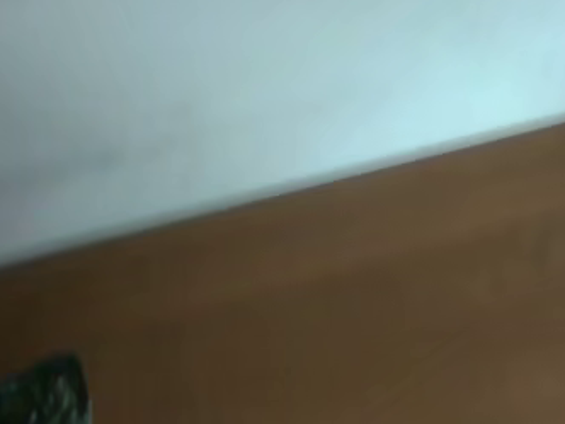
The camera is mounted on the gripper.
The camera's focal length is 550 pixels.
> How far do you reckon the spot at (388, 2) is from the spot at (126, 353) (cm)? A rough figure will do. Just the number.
50
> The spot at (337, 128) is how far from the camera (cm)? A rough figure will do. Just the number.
72
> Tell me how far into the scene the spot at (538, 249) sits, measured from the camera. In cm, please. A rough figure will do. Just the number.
62
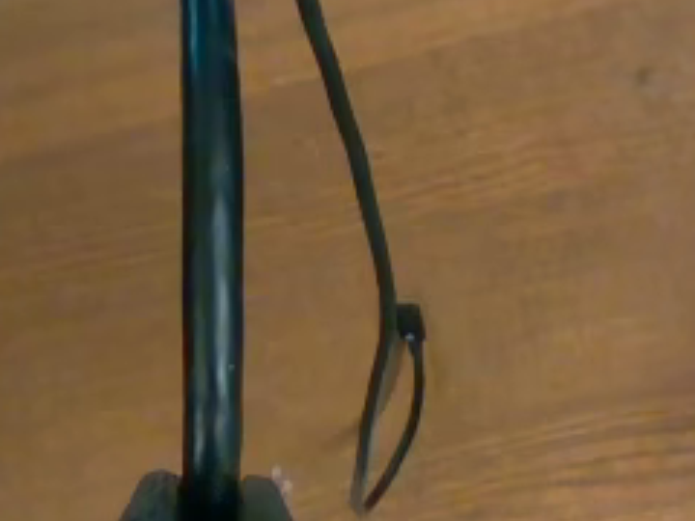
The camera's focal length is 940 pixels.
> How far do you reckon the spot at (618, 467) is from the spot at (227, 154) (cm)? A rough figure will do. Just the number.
46
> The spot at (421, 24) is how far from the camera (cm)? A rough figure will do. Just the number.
59
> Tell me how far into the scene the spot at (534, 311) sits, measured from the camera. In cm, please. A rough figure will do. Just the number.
54
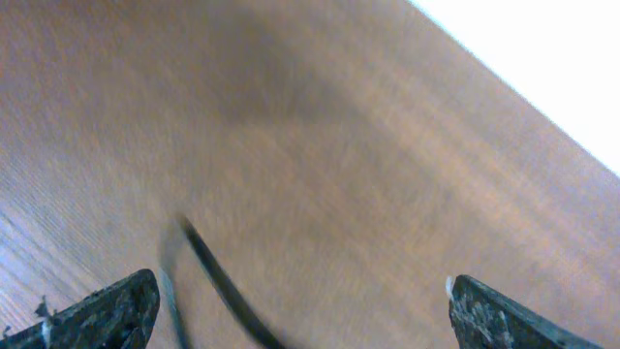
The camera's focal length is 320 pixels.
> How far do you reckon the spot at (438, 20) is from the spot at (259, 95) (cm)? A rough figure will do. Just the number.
21
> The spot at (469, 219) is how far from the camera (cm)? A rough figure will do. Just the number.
27
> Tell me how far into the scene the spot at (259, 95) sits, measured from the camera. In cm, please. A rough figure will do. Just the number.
27
